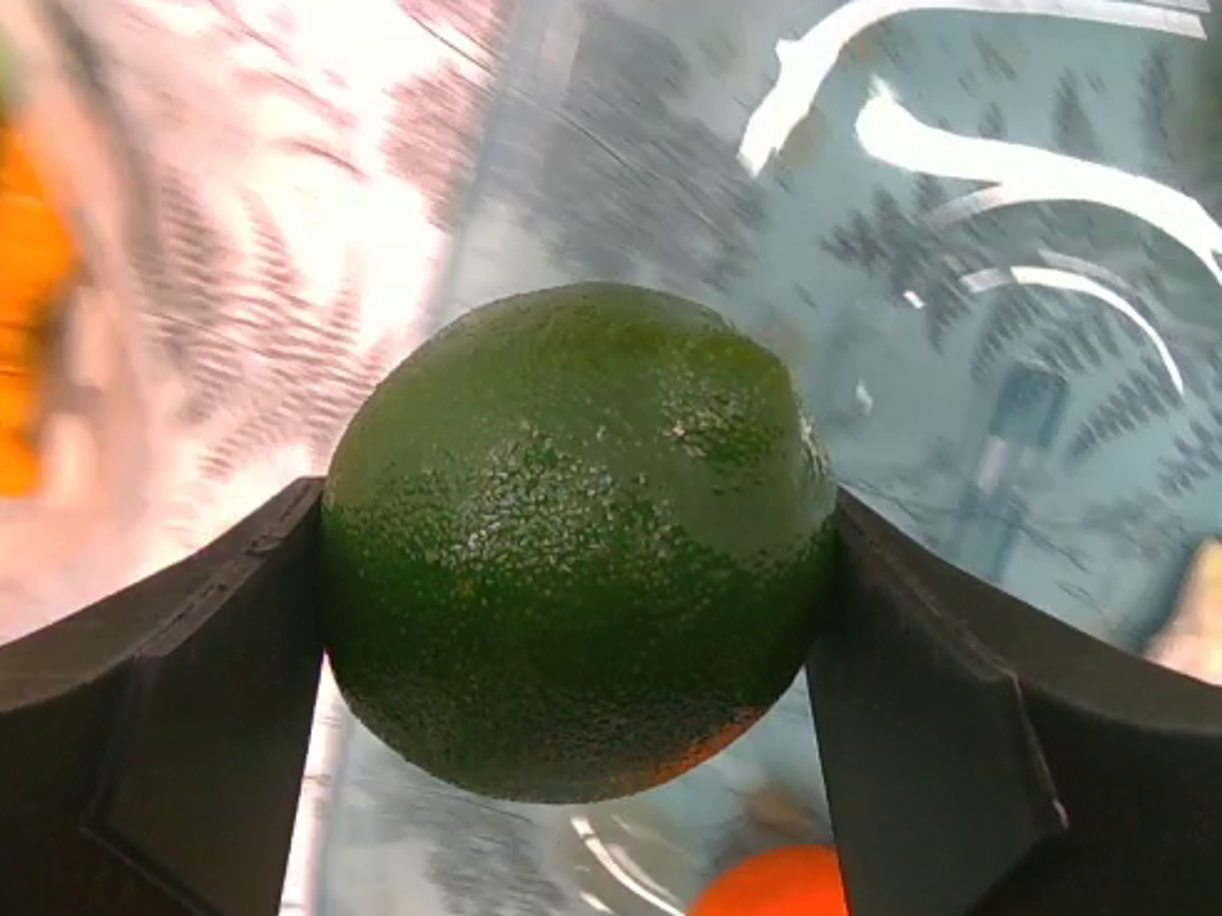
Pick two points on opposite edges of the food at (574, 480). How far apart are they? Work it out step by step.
Actual span ≈ 5.9 cm
Endpoints: (574, 287), (574, 800)
Span in pixels = 800 - 287 = 513 px
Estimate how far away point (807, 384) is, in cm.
26.4
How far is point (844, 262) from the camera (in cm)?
25.7
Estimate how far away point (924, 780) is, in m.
0.09
